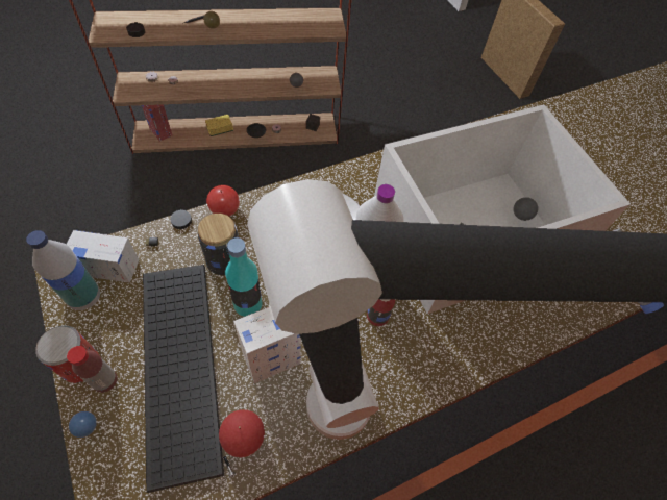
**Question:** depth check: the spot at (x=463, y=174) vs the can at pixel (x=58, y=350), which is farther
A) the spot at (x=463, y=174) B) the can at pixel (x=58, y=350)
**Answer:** A

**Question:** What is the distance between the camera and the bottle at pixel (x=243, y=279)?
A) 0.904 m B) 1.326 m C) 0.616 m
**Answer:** A

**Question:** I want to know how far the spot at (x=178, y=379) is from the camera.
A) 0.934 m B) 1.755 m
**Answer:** A

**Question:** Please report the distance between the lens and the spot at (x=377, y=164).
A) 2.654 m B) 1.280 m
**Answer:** B

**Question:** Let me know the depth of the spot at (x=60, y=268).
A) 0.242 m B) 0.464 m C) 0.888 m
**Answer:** C

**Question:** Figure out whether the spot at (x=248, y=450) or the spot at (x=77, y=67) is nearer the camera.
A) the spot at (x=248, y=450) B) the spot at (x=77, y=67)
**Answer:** A

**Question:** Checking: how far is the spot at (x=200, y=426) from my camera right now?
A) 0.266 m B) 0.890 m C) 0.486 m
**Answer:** B

